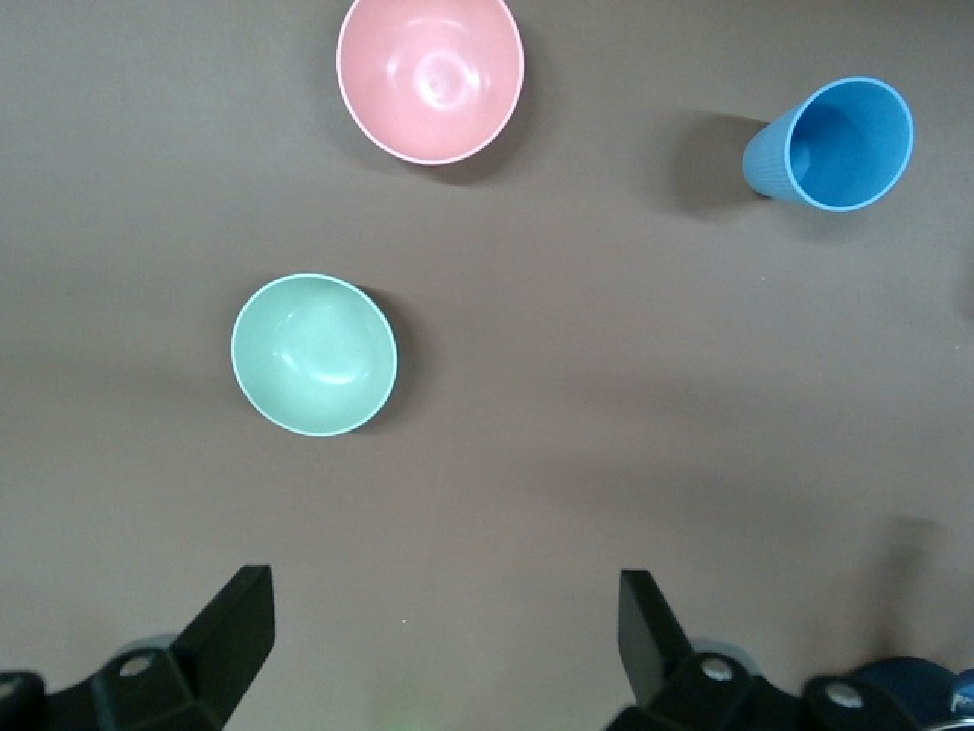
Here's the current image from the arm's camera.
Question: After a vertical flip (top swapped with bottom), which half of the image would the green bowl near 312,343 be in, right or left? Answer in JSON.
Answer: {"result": "left"}

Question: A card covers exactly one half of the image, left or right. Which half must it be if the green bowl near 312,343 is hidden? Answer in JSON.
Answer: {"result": "left"}

